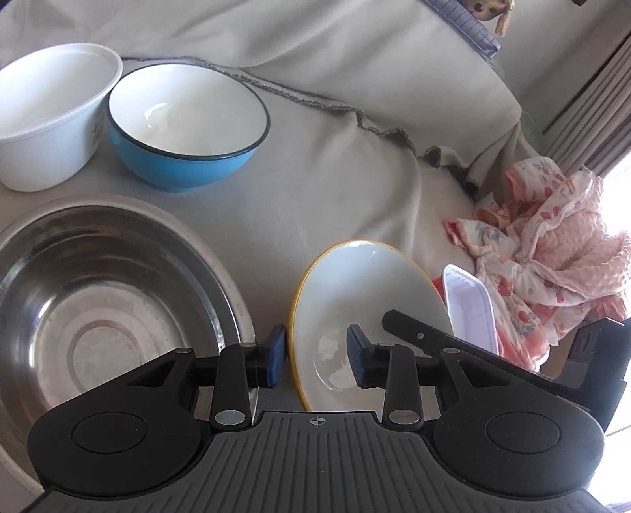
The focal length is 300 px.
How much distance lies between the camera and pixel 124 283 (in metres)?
0.160

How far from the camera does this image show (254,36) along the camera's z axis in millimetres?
349

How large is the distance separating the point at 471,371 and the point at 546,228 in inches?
19.85

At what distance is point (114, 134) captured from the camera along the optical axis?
0.153 meters

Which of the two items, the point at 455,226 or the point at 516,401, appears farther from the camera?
the point at 455,226

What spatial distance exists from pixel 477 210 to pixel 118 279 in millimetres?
652

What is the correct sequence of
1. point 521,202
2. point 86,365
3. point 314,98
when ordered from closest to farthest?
point 86,365 < point 314,98 < point 521,202

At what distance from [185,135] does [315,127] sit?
0.681 feet

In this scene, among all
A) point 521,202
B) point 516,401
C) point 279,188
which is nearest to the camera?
point 516,401

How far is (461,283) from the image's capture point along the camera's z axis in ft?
1.134

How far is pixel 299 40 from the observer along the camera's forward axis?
1.205ft

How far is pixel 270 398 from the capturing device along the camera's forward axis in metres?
0.185

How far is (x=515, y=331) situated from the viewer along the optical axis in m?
0.379

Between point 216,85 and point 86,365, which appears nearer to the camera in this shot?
point 86,365

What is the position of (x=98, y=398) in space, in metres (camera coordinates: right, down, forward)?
(-0.058, 0.037, 0.056)

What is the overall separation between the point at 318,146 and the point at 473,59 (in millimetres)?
425

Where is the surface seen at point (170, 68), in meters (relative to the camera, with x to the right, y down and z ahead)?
(-0.134, -0.176, 0.206)

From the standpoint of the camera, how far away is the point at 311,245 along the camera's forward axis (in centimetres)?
27.6

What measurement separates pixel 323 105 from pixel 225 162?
322 millimetres

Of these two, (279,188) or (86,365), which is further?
(279,188)

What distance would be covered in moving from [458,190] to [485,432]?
0.640 metres

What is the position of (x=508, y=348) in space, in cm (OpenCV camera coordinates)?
(28.9, 13.3, 36.1)

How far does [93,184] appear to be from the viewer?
188 millimetres
